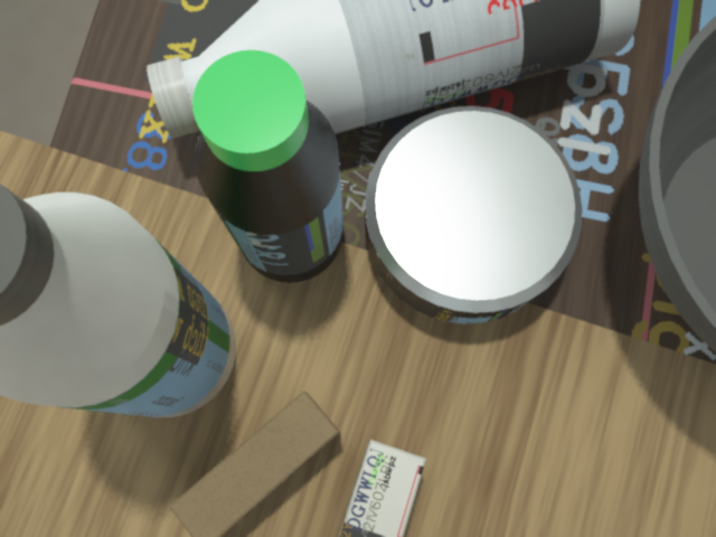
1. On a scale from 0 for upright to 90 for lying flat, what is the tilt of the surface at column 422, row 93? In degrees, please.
11
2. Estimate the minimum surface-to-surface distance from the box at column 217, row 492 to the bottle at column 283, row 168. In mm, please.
47
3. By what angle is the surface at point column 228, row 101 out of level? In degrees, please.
0
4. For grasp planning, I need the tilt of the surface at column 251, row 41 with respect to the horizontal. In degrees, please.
26
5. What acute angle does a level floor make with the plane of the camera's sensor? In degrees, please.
14
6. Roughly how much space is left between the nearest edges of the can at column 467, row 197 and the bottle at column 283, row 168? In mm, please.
9
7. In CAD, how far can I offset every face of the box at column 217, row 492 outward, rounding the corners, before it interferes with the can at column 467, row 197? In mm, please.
54
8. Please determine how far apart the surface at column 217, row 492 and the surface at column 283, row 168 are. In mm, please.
126
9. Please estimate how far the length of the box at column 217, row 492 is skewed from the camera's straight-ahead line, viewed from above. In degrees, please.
49
